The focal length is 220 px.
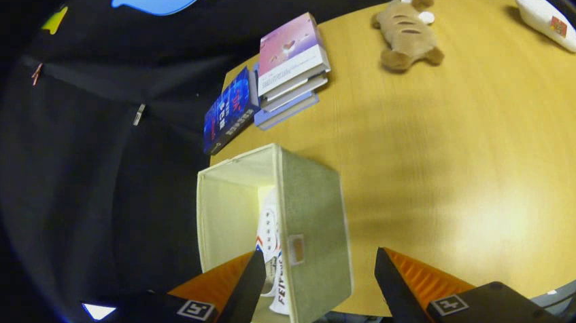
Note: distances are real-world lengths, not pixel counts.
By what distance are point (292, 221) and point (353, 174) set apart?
0.179m

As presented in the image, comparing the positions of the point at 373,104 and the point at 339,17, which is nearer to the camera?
the point at 373,104

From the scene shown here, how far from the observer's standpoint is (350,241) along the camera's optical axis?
35.1cm

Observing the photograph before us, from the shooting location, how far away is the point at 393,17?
1.043ft

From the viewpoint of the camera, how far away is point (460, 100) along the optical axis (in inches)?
10.66

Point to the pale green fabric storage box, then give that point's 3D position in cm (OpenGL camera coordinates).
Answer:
(315, 220), at (3.5, -9.1, -28.6)

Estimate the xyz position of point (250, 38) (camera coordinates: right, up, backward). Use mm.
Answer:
(-154, 514, -693)

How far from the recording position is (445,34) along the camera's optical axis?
299 millimetres

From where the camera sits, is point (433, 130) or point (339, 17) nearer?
point (433, 130)

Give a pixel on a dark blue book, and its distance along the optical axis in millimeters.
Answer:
(231, 108), 571 millimeters

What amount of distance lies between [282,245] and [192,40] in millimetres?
837

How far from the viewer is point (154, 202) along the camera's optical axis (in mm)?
850

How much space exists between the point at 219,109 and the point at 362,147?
17.83 inches

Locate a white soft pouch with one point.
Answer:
[547, 20]

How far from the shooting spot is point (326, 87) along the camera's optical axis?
46.8cm

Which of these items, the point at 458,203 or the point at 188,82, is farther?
the point at 188,82

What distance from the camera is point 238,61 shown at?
82.8 cm

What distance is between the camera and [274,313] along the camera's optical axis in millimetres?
256

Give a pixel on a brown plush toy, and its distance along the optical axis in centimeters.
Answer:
(407,34), 29.5 centimeters

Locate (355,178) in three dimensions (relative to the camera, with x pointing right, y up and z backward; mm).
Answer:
(116, -34, -374)

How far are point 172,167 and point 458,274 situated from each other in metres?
1.080
